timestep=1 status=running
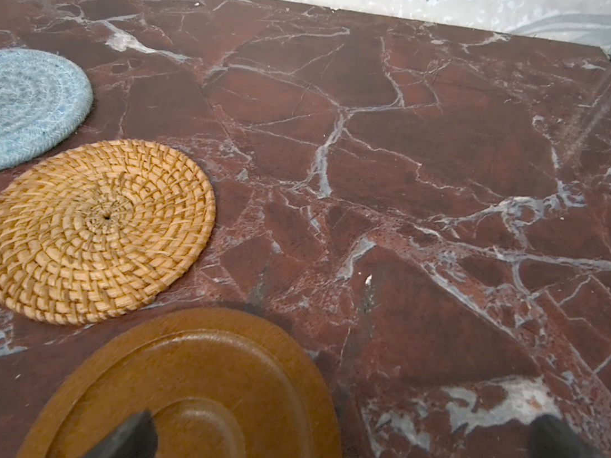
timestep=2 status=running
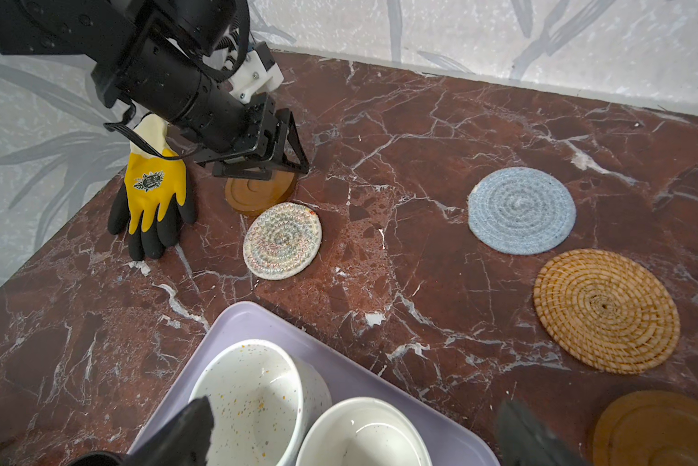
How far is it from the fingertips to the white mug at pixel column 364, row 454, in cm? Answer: 20.9 cm.
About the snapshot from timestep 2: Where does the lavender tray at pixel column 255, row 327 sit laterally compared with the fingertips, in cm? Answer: Estimate: 10.2 cm to the left.
